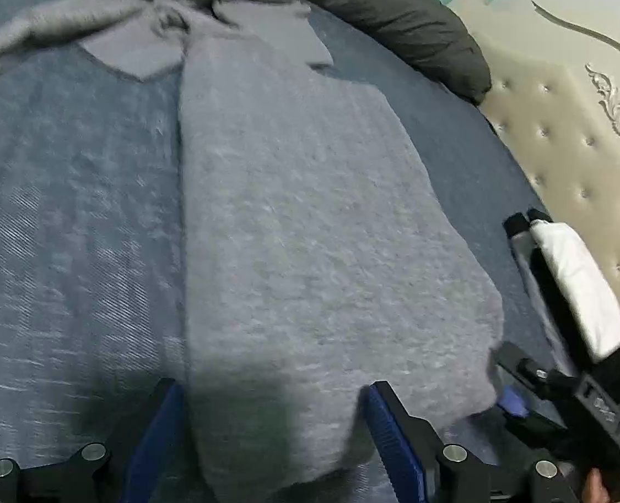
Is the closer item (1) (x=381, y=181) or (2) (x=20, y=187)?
(2) (x=20, y=187)

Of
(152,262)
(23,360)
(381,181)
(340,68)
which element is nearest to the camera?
(23,360)

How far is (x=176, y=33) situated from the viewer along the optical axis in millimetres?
248

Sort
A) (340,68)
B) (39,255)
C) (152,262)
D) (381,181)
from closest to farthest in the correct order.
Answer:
1. (39,255)
2. (152,262)
3. (381,181)
4. (340,68)

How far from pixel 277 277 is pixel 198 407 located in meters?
0.06

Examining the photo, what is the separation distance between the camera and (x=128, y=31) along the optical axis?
0.21 metres

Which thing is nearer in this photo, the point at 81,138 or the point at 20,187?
the point at 20,187

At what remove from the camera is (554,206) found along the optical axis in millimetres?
705

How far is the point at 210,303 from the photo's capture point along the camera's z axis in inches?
5.21

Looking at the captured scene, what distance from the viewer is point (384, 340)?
158 mm

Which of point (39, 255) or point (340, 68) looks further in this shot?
point (340, 68)

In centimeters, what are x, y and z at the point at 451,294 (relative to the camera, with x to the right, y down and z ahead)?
(9.4, 2.6, 20.8)

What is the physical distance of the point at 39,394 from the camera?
3.37 inches

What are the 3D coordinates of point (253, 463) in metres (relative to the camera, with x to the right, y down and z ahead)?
(-0.020, 0.079, 0.107)

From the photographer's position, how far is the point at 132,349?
0.12 metres

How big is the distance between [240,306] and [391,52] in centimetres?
80.6

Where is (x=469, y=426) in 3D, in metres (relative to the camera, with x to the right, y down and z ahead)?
(0.136, 0.138, 0.230)

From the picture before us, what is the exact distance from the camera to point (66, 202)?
0.13 metres

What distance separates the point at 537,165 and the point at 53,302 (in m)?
1.00

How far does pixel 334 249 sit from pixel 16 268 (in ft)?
0.49

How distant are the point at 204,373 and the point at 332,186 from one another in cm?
13.1

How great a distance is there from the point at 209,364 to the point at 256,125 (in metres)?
0.14

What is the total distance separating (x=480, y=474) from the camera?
6.1cm
